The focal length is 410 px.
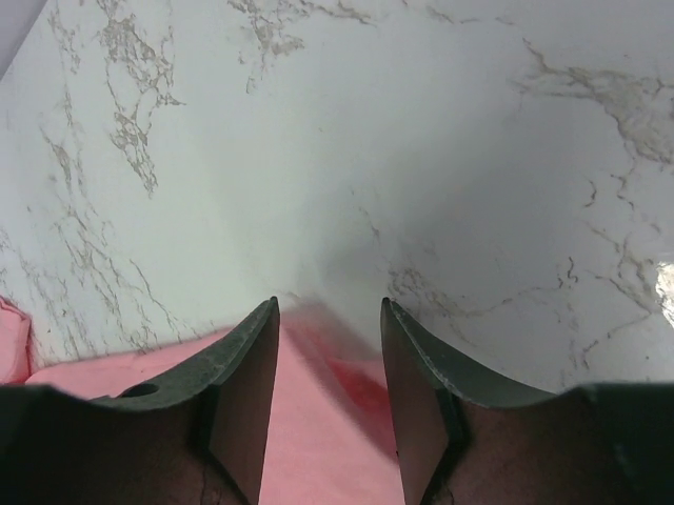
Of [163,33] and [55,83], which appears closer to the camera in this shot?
[163,33]

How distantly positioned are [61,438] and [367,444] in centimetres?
15.1

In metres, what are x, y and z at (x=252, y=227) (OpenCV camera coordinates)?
(-0.037, -0.011, 0.184)

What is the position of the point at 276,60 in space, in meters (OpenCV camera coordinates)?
(-0.023, -0.077, 0.162)

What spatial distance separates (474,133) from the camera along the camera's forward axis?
12.7 centimetres

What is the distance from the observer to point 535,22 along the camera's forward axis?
4.45 inches

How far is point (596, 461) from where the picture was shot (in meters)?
0.033

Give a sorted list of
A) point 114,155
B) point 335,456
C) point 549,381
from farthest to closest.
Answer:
1. point 114,155
2. point 335,456
3. point 549,381

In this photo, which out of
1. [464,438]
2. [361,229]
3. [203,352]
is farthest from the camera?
[361,229]

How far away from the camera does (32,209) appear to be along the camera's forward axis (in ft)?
0.997

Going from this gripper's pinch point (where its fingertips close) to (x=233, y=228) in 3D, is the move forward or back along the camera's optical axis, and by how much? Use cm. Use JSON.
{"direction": "forward", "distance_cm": 4.2}

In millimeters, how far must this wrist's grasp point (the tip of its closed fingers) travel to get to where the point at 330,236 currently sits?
31

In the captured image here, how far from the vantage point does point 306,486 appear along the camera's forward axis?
19.3 centimetres

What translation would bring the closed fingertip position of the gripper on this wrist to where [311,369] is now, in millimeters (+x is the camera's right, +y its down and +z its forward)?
(-8, 29, 26)

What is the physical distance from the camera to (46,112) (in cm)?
26.8

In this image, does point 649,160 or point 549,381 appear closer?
point 649,160

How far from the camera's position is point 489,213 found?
0.128 meters

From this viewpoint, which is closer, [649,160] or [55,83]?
[649,160]

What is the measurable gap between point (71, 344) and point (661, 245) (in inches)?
13.94

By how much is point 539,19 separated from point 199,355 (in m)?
0.126

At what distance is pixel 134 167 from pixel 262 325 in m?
0.157

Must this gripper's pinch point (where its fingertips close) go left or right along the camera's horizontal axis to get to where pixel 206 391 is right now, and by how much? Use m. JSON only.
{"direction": "left", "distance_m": 0.021}

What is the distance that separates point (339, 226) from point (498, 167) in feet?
0.201

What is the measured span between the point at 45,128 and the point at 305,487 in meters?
0.276

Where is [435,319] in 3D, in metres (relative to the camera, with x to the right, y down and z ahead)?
(0.035, 0.023, 0.144)

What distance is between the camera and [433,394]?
0.072 metres

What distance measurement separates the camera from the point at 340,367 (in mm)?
170
